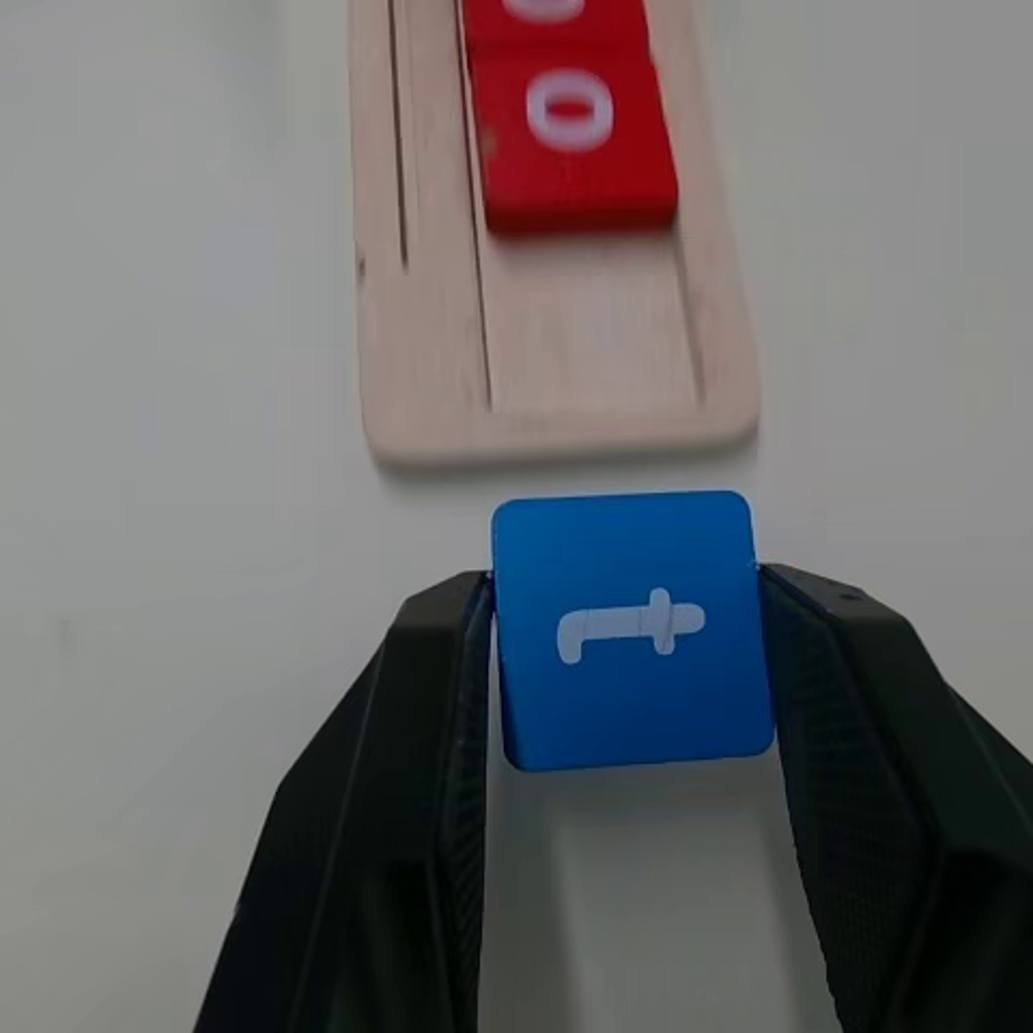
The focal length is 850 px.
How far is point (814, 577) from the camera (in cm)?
9.4
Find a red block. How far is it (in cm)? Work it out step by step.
Position in the image: (573, 123)
Edges: (480, 145), (667, 135)
Size in the image = √((667 - 480)² + (145 - 135)²) = 187 px
Real size ≈ 3.1 cm
Depth = focal length · real size / size in the image = 850 · 3.1 / 187 = 14.1 cm
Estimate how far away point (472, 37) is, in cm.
13.9
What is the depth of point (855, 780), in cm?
7.0
